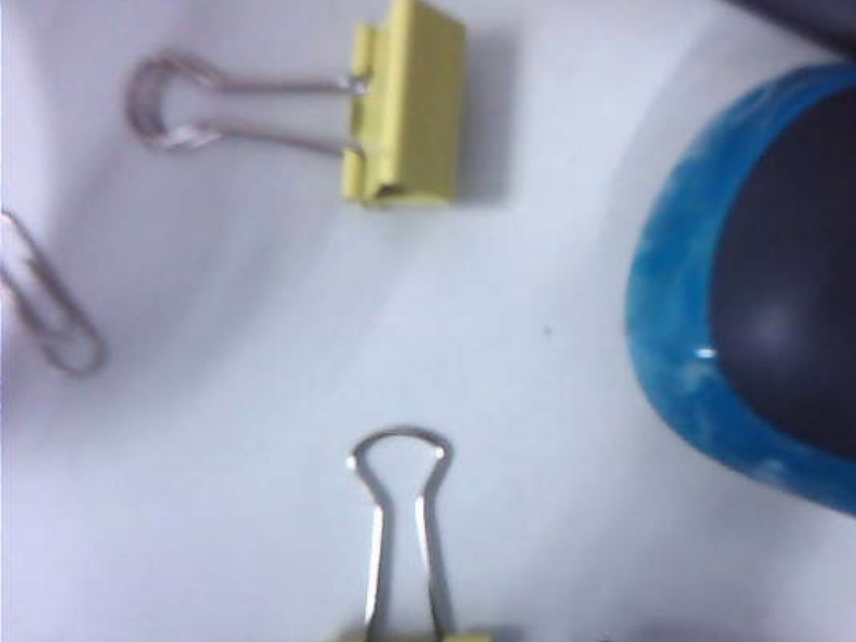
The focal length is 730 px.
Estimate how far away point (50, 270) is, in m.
0.109
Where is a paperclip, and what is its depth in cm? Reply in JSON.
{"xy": [61, 329], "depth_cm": 10.9}
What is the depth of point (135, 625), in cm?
10.8
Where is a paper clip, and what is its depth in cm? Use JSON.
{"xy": [404, 84], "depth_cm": 9.7}
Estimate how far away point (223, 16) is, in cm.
11.0
